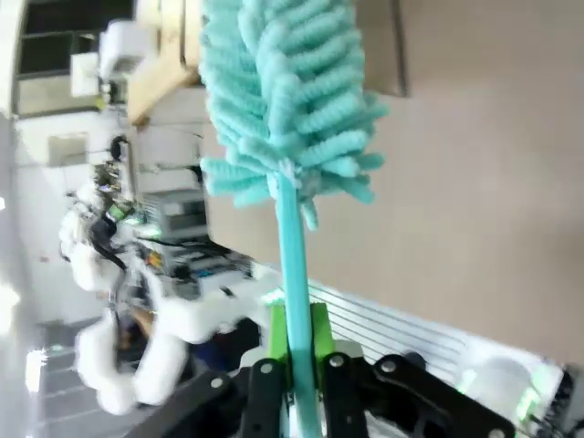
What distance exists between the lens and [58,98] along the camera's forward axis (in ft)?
15.440

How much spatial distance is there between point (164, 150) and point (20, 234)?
3517mm

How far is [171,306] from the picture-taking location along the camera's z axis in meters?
0.936

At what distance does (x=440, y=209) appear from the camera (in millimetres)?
479

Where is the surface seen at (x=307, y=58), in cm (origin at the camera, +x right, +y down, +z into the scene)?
(0.6, -6.2, 11.2)

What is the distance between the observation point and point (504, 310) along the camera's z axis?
0.411 m

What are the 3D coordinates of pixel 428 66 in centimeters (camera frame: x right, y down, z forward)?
(21.2, -24.7, 43.9)

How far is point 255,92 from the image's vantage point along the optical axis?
12.3cm

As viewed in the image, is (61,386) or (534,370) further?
(61,386)

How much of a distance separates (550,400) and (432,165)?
1.712 ft

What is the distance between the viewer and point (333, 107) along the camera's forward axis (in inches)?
4.51

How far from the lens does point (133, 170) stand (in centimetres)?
213.0

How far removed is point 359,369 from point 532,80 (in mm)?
436

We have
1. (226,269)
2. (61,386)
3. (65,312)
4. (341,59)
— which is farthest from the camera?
(65,312)

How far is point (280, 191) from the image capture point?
0.120 m

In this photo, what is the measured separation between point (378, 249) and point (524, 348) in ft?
1.035

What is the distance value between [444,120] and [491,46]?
0.139 metres

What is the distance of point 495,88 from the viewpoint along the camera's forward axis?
0.366 meters

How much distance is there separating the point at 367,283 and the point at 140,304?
2.830m

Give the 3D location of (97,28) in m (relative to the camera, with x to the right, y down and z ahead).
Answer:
(-3.771, -3.802, 4.757)

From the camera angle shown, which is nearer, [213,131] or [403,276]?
[403,276]

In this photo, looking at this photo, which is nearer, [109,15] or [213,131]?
[213,131]

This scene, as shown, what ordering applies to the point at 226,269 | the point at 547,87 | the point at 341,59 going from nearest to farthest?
the point at 341,59, the point at 547,87, the point at 226,269
